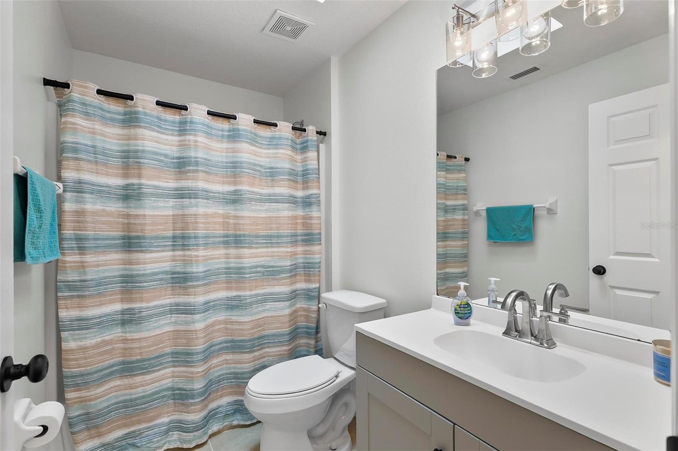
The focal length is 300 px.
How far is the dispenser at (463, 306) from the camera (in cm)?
122.2
